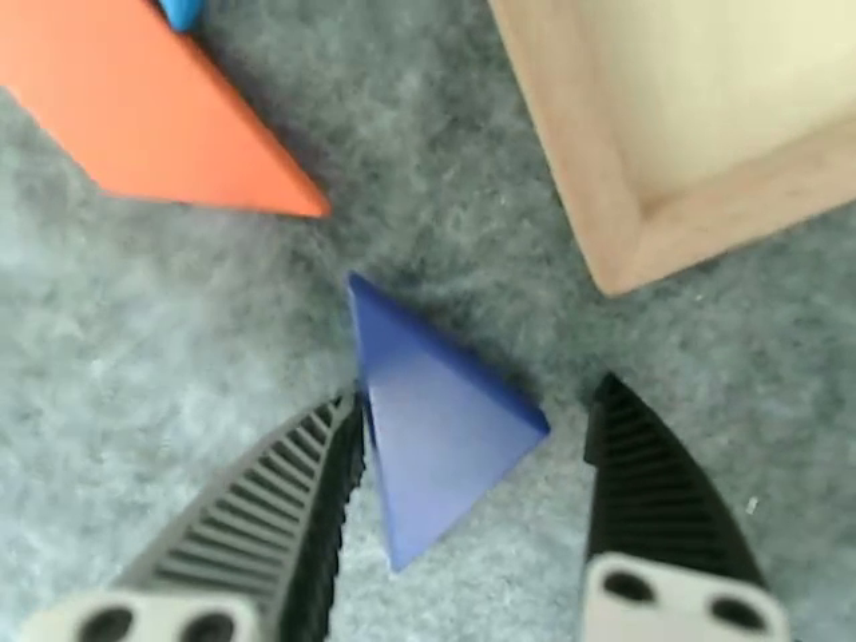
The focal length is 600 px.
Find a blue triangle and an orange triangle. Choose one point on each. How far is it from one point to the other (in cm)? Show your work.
Blue triangle: pixel (440, 435), depth ≈ 11.8 cm
Orange triangle: pixel (161, 115), depth ≈ 9.5 cm
Difference in the image plane ≈ 7.0 cm
Depth difference = 11.8 - 9.5 = 2.3 cm
Total distance = √(difference in the image plane² + depth difference²) = √(7.0² + 2.3²) = 7.4 cm
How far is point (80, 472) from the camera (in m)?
0.130
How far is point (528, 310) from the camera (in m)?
0.115
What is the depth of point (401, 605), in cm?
14.5
